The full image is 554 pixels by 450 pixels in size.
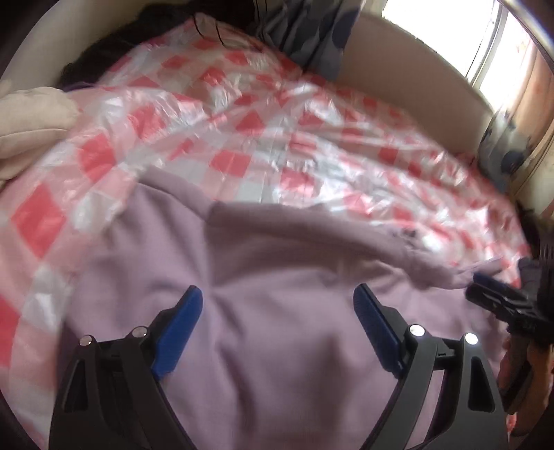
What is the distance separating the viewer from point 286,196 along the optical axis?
302mm

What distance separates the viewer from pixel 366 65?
59.4 cm

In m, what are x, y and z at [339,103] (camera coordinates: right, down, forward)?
(0.179, -0.361, 0.509)

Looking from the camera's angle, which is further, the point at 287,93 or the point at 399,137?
the point at 399,137

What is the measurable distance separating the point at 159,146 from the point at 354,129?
0.434 metres

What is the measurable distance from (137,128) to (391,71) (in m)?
0.906

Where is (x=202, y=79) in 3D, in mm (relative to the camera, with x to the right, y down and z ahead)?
(-157, -324, 354)

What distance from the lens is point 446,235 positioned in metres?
0.356

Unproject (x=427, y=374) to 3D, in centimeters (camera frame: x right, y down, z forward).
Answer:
(5.0, 4.8, 4.5)

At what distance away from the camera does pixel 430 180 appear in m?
0.500

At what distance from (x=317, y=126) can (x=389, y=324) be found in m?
0.456

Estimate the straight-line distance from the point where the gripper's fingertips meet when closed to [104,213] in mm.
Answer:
198

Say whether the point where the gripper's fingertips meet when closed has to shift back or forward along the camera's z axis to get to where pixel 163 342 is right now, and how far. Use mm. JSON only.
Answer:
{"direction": "back", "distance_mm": 63}

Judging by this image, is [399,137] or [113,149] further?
[399,137]

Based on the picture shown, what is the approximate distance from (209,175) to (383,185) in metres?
0.334

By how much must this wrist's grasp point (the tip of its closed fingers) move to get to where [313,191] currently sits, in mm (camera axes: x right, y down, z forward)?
(58, -96, 196)

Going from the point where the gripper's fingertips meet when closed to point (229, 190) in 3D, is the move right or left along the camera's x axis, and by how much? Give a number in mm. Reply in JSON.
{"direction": "left", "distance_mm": 62}

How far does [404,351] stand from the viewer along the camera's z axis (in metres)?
0.063

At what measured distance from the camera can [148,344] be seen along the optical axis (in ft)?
0.209

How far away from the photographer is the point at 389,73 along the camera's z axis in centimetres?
59.8

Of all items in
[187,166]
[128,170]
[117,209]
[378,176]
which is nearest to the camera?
[117,209]

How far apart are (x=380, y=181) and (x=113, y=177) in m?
0.464

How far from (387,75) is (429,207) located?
618mm

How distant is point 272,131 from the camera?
0.386 meters

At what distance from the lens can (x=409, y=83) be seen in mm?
607

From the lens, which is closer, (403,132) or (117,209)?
(117,209)

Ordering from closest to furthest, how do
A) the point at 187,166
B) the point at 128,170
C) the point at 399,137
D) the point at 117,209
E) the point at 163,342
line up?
the point at 163,342
the point at 117,209
the point at 128,170
the point at 187,166
the point at 399,137
